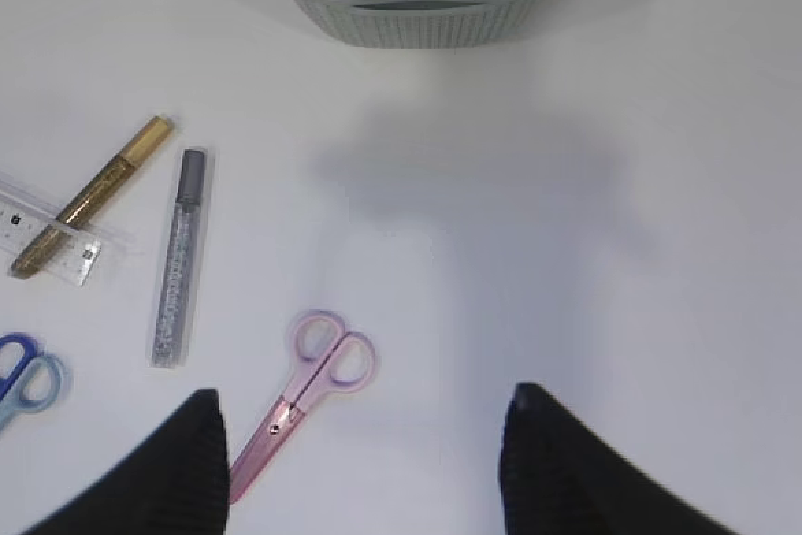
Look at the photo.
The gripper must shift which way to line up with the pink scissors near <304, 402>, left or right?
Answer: left
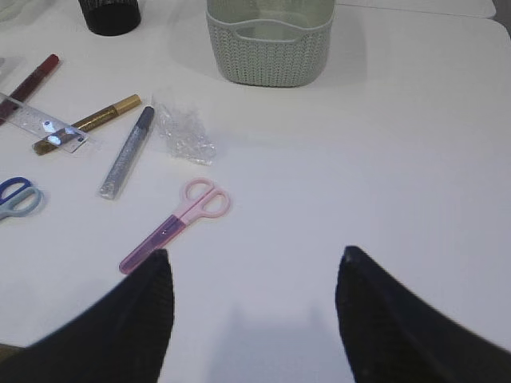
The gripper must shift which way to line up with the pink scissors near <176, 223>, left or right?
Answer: left
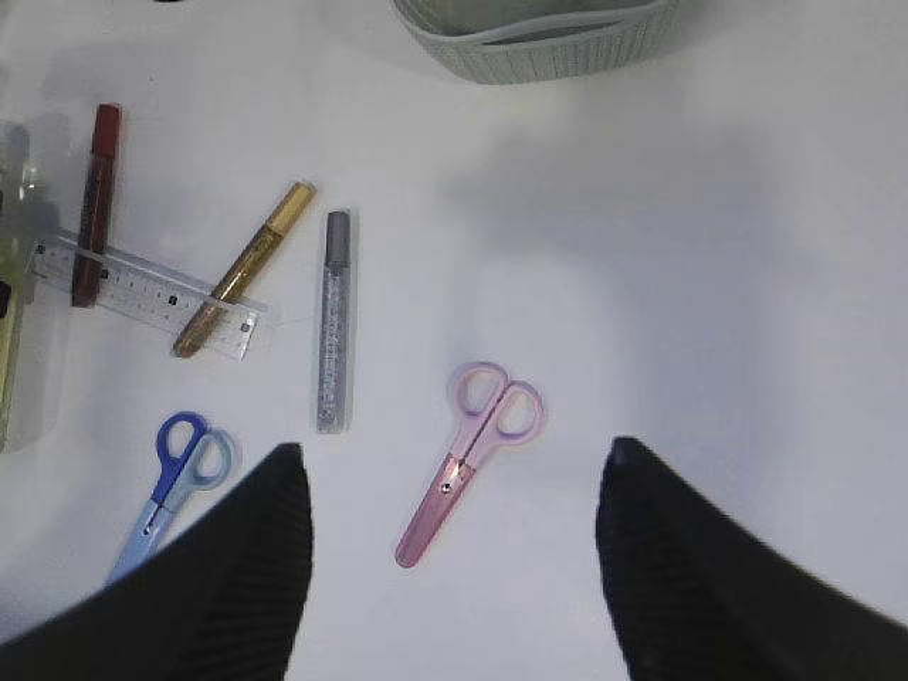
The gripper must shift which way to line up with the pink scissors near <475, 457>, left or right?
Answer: right
